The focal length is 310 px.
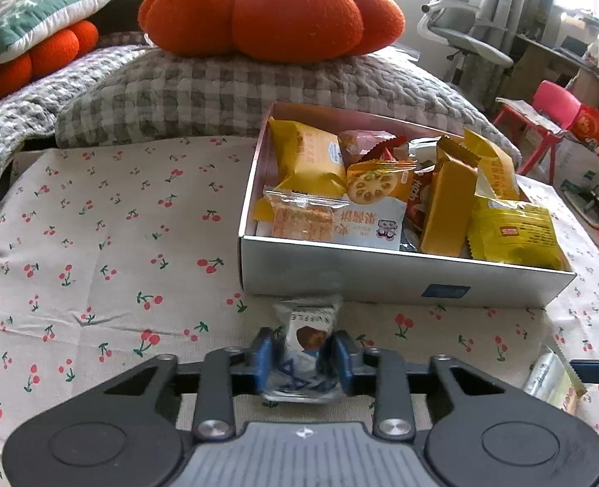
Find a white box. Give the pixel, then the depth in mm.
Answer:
(388, 269), 162 mm

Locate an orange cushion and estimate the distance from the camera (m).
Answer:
[273, 17], 0.246 m

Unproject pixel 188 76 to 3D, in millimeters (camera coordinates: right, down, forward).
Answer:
(-122, -185, 288)

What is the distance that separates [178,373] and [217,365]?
0.044 feet

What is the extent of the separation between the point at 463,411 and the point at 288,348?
0.291ft

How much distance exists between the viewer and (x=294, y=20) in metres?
0.250

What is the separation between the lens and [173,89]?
0.922 ft

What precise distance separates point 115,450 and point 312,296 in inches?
5.74

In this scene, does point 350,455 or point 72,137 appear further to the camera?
point 72,137

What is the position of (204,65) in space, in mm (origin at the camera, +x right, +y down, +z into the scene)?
(-107, -204, 297)

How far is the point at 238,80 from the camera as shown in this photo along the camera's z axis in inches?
11.79

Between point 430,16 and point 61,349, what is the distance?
1.951 meters

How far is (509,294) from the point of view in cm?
18.1

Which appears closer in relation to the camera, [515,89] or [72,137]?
[72,137]

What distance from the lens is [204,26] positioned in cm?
25.8

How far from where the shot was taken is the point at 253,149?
0.970 ft

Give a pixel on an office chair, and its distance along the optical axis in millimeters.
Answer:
(466, 29), 1421 millimeters

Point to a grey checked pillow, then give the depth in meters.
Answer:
(222,92), 0.296 meters

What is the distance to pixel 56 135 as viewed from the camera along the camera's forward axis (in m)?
0.270

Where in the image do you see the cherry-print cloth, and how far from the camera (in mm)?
(98,232), 206 mm

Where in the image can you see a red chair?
(549,105)

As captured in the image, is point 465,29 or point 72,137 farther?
point 465,29

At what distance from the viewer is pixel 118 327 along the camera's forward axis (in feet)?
0.512
